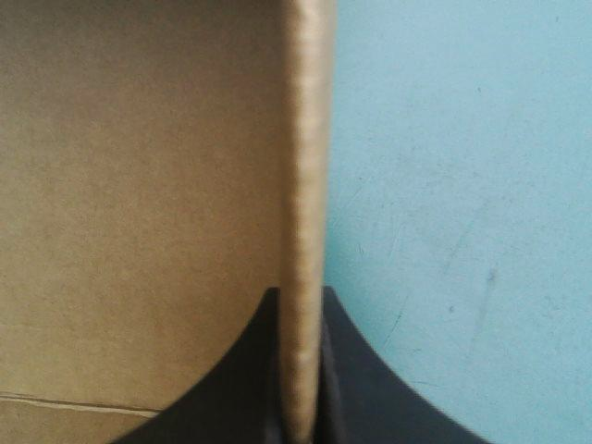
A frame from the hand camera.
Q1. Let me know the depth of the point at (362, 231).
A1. It's about 34.6 cm away.

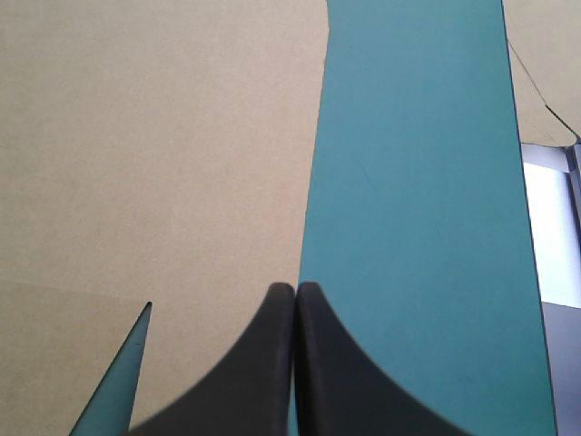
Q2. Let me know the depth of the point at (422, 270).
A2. It's about 36.9 cm away.

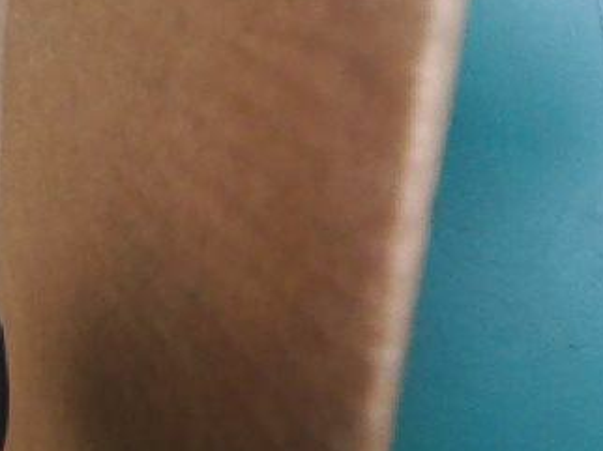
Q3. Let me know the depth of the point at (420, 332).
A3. It's about 18.5 cm away.

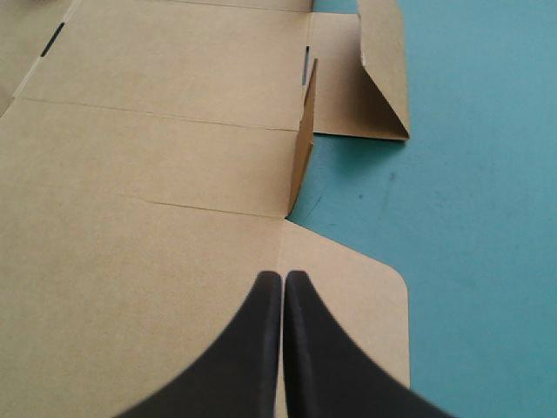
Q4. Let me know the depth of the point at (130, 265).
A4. It's about 33.0 cm away.

